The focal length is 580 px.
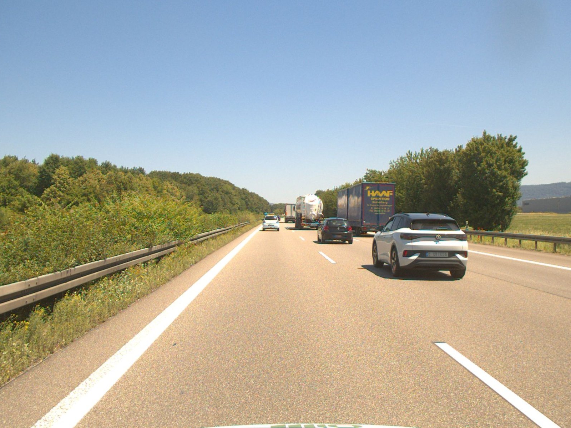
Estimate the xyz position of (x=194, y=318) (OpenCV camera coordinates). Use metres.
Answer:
(-1.34, 1.47, 8.52)

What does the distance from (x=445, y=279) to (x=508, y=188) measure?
125ft

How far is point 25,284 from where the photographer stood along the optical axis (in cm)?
682

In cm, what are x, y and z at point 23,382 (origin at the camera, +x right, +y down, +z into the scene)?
(-236, 145, 520)

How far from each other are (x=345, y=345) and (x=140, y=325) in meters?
2.99

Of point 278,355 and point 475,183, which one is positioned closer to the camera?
point 278,355

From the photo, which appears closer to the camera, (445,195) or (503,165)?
(503,165)

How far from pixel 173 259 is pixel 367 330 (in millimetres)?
9491

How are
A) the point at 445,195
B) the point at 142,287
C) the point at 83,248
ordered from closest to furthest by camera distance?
the point at 83,248 < the point at 142,287 < the point at 445,195

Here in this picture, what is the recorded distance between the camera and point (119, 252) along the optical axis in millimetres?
11262

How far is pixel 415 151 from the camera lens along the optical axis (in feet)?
242

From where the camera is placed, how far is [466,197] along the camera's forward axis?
174 feet

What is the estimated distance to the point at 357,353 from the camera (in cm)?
646

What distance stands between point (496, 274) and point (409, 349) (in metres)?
10.1

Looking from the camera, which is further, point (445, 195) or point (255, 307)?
point (445, 195)

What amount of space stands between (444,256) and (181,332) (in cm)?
752

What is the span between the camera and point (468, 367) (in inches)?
237

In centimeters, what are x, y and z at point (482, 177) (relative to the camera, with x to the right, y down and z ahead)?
(1707, -304, 4982)

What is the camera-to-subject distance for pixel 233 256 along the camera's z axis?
21238mm

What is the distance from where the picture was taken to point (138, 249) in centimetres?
1276

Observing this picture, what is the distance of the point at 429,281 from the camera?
13.9 metres

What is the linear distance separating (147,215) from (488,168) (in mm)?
40142

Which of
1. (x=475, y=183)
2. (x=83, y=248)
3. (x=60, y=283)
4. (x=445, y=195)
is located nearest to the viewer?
(x=60, y=283)
